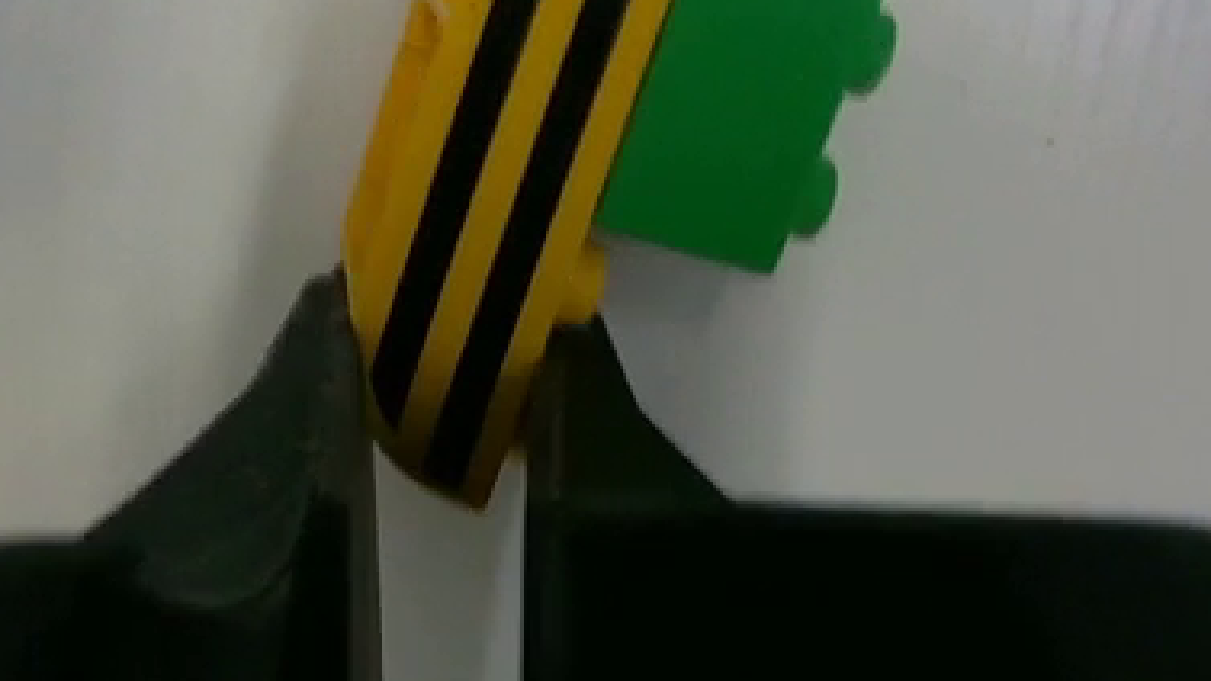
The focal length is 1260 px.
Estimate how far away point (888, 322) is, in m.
0.156
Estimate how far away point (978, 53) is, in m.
0.151
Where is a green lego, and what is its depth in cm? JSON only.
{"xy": [782, 27], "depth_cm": 11.6}
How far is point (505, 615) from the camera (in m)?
0.162
